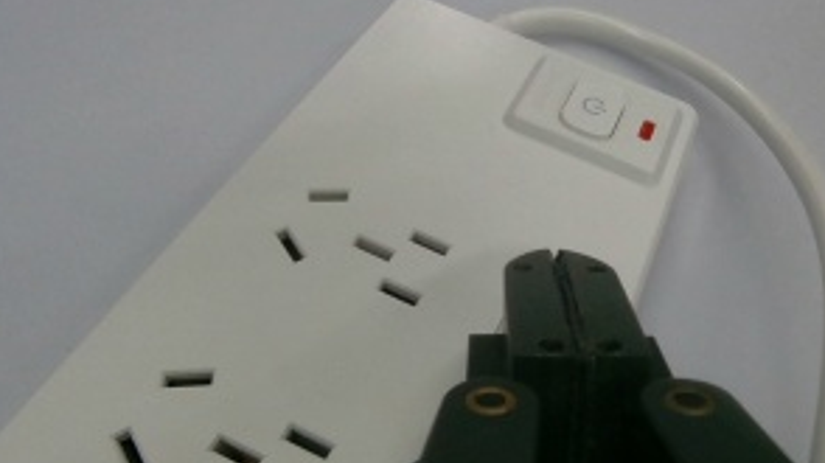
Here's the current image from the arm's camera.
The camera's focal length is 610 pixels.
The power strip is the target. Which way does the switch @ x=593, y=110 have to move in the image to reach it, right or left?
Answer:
left
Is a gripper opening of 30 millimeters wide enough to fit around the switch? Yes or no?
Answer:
yes
